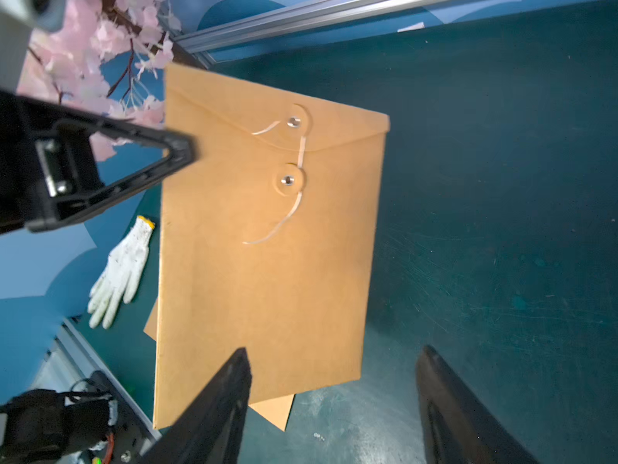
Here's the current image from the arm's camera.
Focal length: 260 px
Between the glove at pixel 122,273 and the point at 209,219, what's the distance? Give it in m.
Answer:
About 0.570 metres apart.
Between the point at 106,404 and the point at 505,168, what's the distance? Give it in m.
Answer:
About 0.703 metres apart.
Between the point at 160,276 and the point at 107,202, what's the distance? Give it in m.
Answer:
About 0.051 metres apart.
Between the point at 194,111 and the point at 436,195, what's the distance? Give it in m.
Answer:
About 0.295 metres apart.
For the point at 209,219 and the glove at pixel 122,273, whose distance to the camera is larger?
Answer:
The glove at pixel 122,273 sits farther back.
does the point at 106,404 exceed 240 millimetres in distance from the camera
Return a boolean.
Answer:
true
